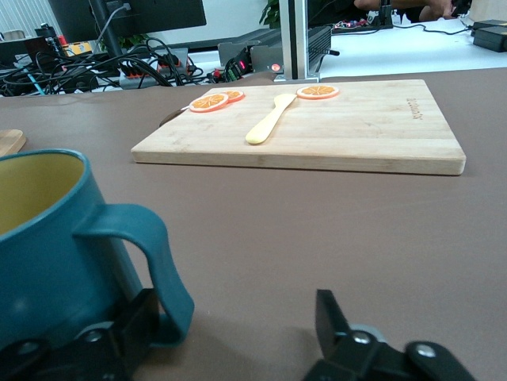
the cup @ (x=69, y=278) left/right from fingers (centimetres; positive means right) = -5.7
